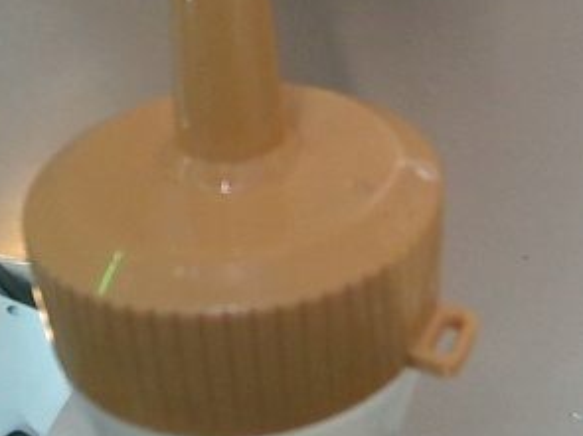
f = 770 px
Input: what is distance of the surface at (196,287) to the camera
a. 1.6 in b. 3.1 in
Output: b.
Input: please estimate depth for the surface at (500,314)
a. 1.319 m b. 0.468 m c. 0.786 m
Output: b.
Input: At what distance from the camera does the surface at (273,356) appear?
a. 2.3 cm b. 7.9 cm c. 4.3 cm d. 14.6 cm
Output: b.
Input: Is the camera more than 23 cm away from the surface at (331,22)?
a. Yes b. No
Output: a.
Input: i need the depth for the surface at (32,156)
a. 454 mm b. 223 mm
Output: a.
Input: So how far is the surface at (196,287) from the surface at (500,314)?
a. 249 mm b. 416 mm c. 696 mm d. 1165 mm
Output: b.
